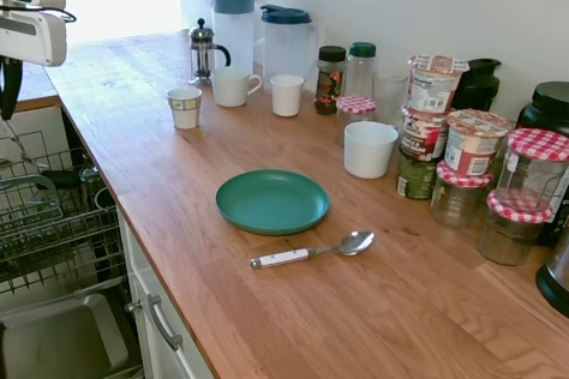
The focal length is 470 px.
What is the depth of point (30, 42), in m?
0.677
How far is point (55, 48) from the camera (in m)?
0.681
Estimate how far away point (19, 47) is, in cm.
68.4
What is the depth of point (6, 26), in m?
0.682
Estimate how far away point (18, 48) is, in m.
0.685
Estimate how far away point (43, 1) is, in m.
0.652
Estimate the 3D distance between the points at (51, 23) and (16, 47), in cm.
6.9
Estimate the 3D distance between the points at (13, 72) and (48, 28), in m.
0.106
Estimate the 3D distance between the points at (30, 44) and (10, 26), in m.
0.043
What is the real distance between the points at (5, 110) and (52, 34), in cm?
15.6
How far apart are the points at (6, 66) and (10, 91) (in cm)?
4.0
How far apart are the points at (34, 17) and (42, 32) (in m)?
0.024
